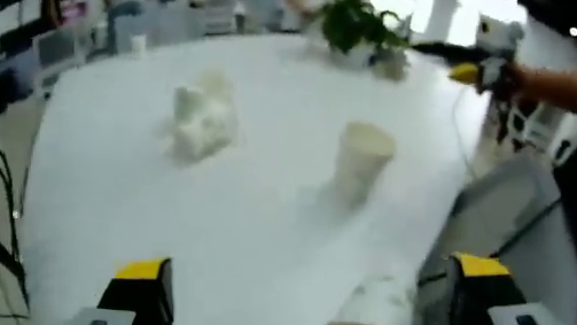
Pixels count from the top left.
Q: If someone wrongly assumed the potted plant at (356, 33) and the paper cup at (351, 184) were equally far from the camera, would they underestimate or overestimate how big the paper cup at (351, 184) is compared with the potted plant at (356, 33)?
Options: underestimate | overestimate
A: overestimate
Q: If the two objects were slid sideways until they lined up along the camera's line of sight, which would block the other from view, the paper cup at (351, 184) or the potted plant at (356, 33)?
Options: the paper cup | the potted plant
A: the paper cup
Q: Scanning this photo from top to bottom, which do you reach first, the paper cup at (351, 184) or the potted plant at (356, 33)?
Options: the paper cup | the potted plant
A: the potted plant
